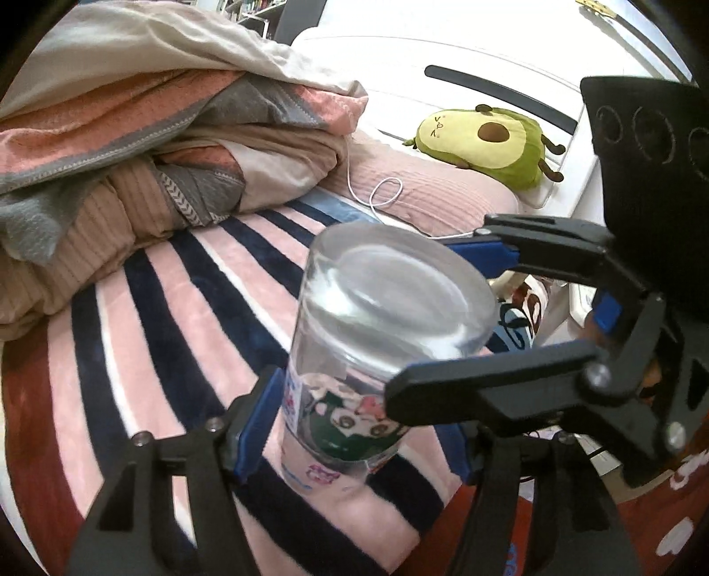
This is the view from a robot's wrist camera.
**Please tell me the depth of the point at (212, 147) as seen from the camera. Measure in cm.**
The point at (212, 147) sits about 27.7 cm away.

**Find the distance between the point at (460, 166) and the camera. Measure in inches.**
Estimated at 22.6 in.

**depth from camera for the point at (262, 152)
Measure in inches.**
It's 13.0 in away.

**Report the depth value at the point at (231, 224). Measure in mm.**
330 mm from the camera.

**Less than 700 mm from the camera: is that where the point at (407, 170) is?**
Yes.

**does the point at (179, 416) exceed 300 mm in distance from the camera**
No.

